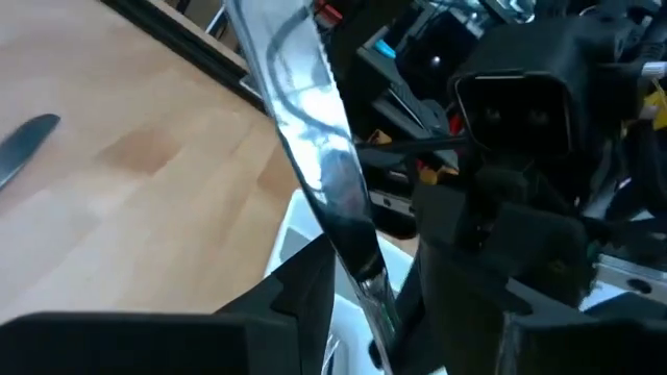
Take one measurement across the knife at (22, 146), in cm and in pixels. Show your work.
Actual span ≈ 2.3 cm
Edges: (9, 135), (31, 154)
Apparent span = sqrt((31 - 9)^2 + (154 - 135)^2) = 29 px
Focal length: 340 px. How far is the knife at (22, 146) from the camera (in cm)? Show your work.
Distance = focal length * actual span / apparent span = 340 * 2.3 / 29 = 27.0 cm
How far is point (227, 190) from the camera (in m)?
0.388
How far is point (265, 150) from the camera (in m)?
0.504
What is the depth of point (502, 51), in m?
0.136
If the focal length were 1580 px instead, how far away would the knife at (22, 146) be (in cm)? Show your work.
Distance = focal length * actual span / apparent span = 1580 * 2.3 / 29 = 125.3 cm
